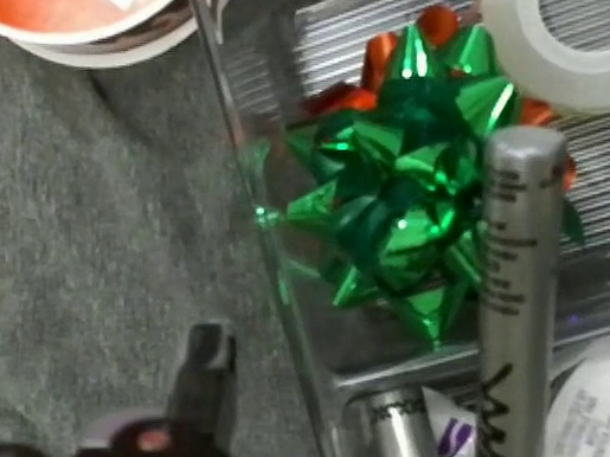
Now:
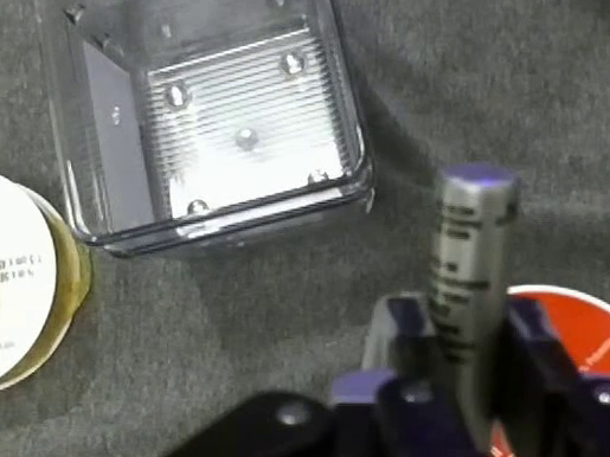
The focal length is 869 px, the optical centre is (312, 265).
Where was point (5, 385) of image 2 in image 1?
out of view
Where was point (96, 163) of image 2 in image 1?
out of view
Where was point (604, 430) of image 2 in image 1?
on the gripper
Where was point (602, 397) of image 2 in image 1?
on the gripper
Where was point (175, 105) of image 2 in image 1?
out of view
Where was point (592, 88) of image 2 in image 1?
out of view
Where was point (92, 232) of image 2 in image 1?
out of view
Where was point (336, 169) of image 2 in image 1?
out of view
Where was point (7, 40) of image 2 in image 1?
out of view
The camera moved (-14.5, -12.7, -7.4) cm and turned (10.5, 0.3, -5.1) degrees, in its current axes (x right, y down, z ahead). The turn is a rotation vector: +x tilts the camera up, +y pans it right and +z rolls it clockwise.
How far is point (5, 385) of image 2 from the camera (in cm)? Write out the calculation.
Same point in image 1: out of view, so can't triangulate
Depth ≈ 38.4 cm
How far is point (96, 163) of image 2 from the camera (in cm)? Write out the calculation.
Same point in image 1: out of view, so can't triangulate
Depth ≈ 31.2 cm
